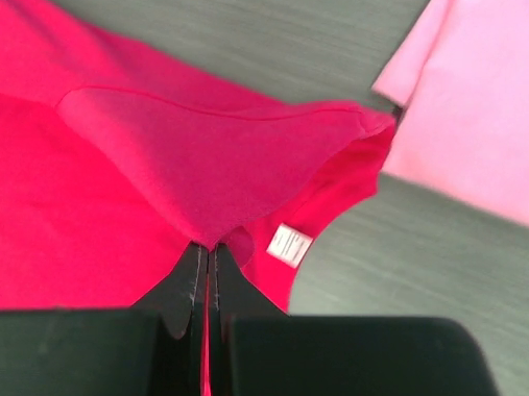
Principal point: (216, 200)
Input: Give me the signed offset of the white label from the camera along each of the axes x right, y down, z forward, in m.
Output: 0.061, 0.037, 0.338
